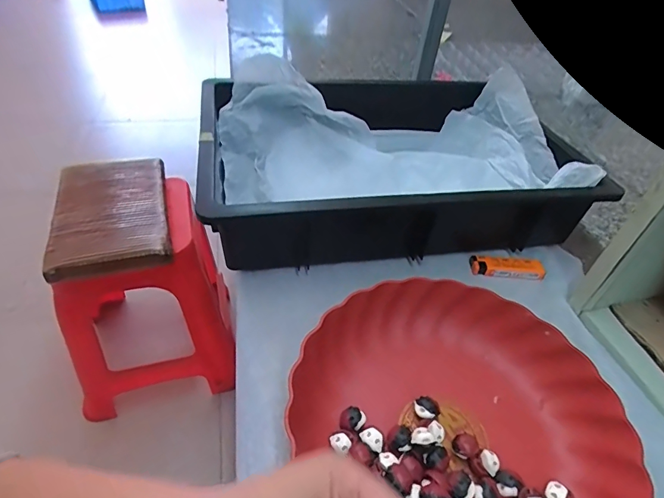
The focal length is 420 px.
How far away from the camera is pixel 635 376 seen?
0.39 m

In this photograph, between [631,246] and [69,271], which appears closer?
[631,246]

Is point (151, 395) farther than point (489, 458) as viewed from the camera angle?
Yes

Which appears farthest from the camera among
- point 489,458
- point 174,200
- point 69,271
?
point 174,200

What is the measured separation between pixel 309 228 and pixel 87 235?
626 mm

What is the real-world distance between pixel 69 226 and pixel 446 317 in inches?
31.22

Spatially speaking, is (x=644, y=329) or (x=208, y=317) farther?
(x=208, y=317)

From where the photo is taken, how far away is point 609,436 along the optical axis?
30.9cm

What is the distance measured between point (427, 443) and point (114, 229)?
76.5cm

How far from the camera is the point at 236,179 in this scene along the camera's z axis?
0.52 m

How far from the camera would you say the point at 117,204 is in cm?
90.2

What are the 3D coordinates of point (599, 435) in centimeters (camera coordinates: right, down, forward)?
(20.2, 14.1, 31.5)

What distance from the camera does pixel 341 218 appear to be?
406 mm

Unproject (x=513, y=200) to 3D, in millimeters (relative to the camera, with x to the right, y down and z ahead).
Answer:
(195, -52, 448)

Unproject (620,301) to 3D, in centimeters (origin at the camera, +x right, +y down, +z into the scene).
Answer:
(30.5, 5.6, 44.2)

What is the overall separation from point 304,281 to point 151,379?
32.27 inches

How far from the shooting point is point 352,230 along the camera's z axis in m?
0.43

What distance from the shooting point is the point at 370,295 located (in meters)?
0.38

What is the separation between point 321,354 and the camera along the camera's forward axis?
1.105 ft

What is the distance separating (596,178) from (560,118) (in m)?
0.44

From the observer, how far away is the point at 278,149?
1.926ft

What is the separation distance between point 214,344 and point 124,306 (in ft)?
1.51

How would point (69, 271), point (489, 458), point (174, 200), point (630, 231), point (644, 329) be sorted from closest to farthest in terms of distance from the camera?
point (489, 458) → point (630, 231) → point (644, 329) → point (69, 271) → point (174, 200)
